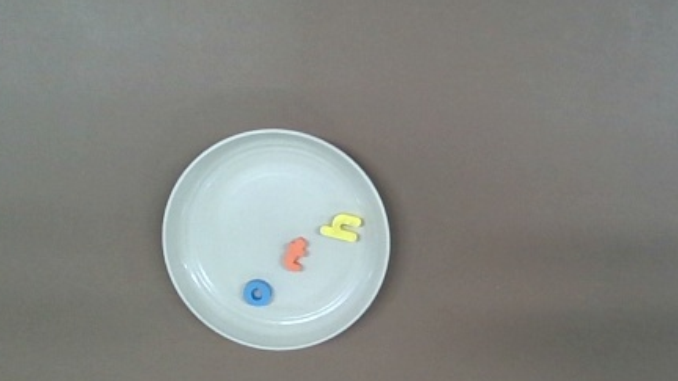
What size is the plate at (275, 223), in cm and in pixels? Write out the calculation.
True size ≈ 20.0 cm
Edges: (162, 239), (390, 239)
Size in pixels = 390 − 162 = 228 px
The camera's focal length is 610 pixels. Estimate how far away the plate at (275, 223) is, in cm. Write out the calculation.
Depth = focal length × true size / size in pixels = 610 × 20.0 / 228 = 53.5 cm
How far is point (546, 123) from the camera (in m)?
0.54
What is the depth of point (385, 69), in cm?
52.8
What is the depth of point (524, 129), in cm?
53.9
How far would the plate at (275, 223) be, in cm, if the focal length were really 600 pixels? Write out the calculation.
Depth = focal length × true size / size in pixels = 600 × 20.0 / 228 = 52.6 cm
